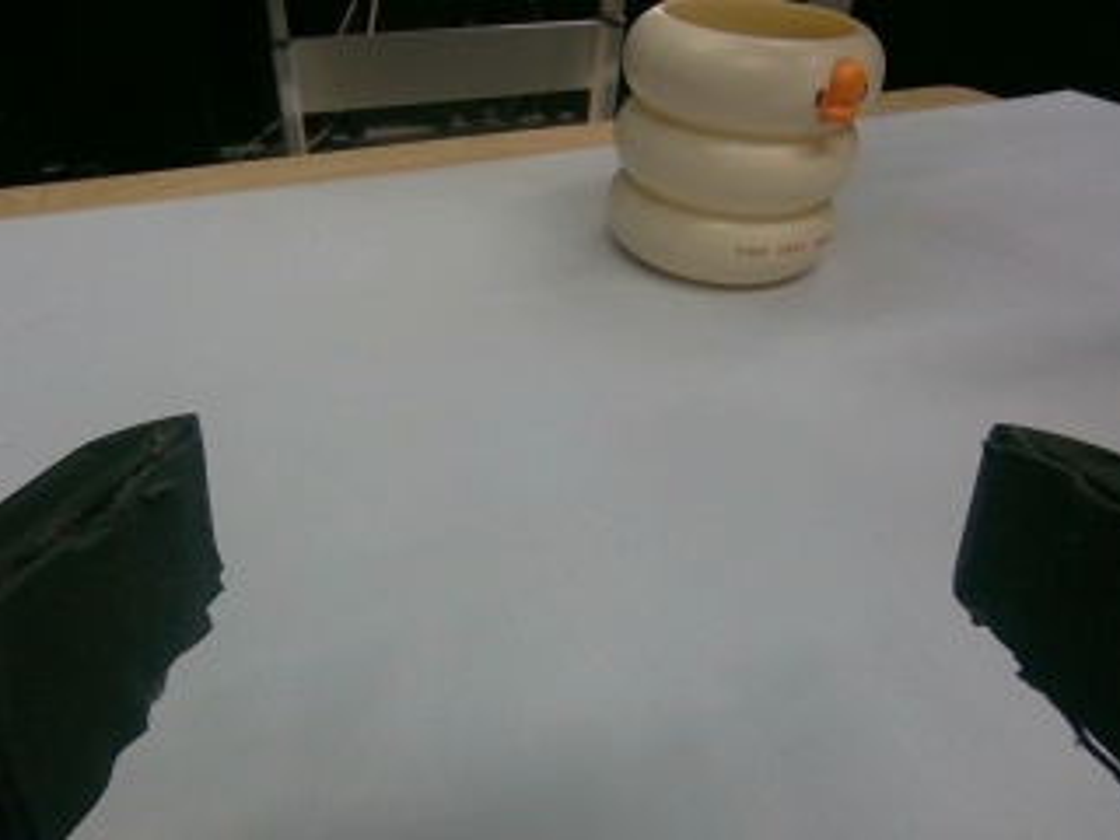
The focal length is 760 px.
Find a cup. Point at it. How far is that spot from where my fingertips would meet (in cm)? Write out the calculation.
Where the fingertips would meet: at (579, 471), depth ≈ 11.4 cm
Cup: at (743, 145), depth ≈ 29.1 cm
Ahead = object depth − fingertip depth = 29.1 − 11.4 = 17.7 cm
Right of the fingertips ≈ 7.8 cm
Down from the fingertips ≈ -11.3 cm
Distance = √(ahead² + right² + down²) = √(17.7² + 7.8² + (-11.3)²) = 22.4 cm
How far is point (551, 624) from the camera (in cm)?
19.4
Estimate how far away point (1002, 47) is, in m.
0.85
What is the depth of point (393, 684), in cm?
18.0
